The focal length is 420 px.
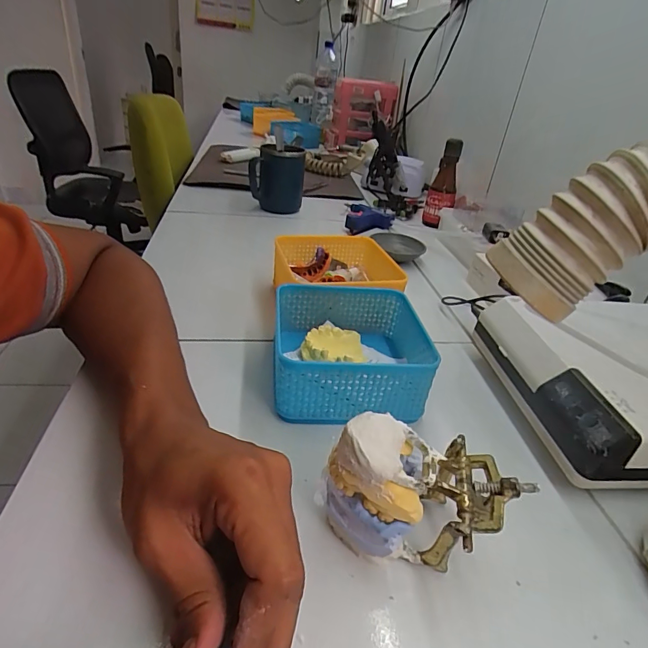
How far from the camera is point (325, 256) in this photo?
20.43 inches

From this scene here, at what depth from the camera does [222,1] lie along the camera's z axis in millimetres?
1511

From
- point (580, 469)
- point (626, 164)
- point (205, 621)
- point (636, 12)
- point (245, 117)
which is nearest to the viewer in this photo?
point (205, 621)

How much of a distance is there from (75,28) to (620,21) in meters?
1.959

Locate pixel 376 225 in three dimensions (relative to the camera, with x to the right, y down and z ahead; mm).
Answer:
(92, -174, 740)

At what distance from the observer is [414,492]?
9.20 inches

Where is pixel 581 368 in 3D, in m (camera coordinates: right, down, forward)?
(0.206, 0.035, 0.335)

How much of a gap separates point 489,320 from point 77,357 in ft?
4.212

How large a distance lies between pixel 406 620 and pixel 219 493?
0.132 metres

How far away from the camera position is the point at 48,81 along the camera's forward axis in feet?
4.783

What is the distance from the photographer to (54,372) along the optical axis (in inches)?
50.94

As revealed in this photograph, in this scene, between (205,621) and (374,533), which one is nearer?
(205,621)

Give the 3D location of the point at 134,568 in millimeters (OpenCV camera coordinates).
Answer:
(-108, 139, 238)

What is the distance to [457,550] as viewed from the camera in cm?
26.4

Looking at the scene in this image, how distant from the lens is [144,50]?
7.211 feet

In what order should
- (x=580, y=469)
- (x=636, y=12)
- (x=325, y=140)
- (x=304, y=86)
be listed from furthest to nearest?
1. (x=304, y=86)
2. (x=325, y=140)
3. (x=636, y=12)
4. (x=580, y=469)

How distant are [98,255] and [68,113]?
1547mm

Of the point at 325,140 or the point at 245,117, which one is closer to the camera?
the point at 325,140

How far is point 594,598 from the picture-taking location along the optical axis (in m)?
0.252

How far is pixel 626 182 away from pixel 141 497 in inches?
11.95

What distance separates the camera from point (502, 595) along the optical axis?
25.0cm

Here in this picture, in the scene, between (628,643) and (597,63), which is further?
(597,63)

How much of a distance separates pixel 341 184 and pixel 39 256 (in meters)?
0.728
